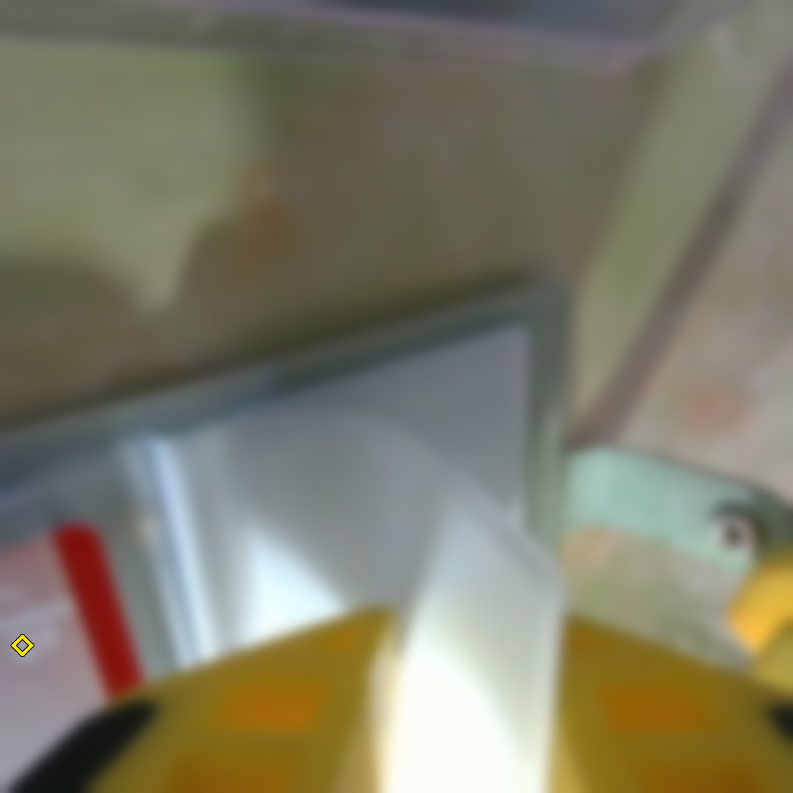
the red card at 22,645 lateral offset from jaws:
left by 1.9 inches
